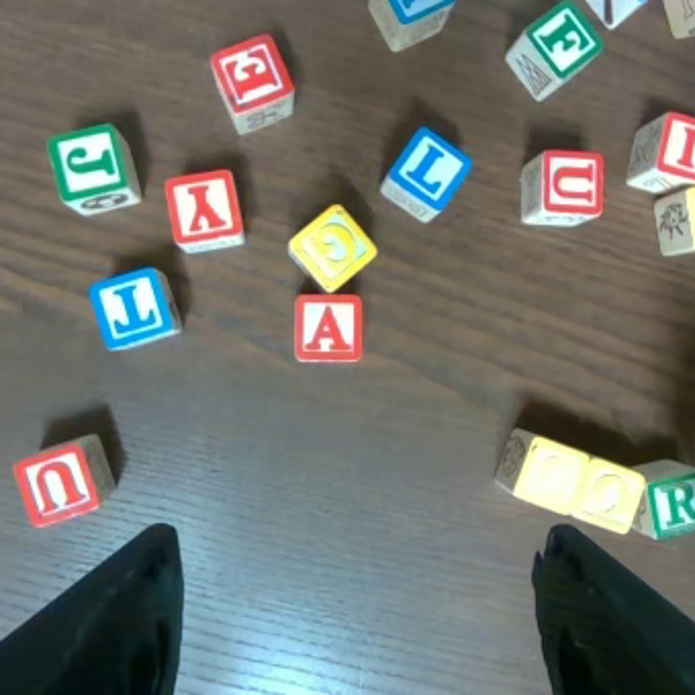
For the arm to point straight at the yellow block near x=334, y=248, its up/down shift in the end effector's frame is 0.03 m down.
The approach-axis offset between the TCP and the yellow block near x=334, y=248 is 0.22 m.
